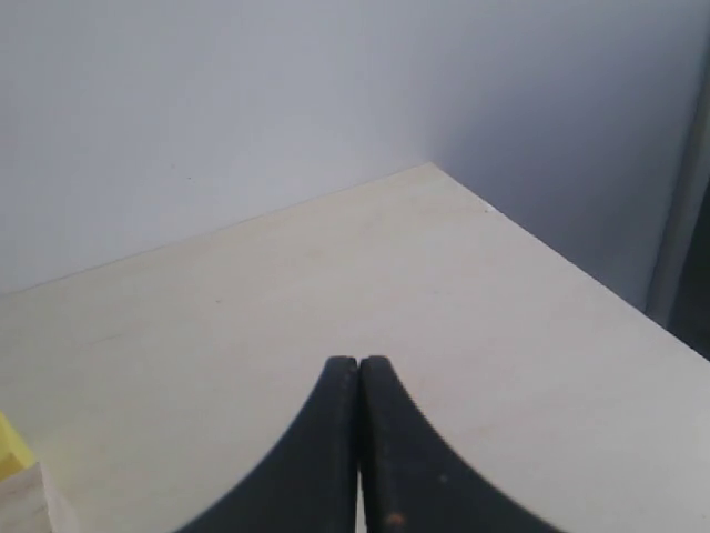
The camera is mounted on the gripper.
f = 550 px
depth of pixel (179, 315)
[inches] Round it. About 23 inches.
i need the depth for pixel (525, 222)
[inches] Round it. 36 inches from the camera.
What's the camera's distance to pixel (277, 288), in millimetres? 592 millimetres.
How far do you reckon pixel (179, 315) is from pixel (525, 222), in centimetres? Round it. About 60 centimetres, straight-line.
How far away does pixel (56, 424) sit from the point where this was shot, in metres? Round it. Somewhere near 0.48 metres.
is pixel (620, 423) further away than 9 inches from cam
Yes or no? Yes.
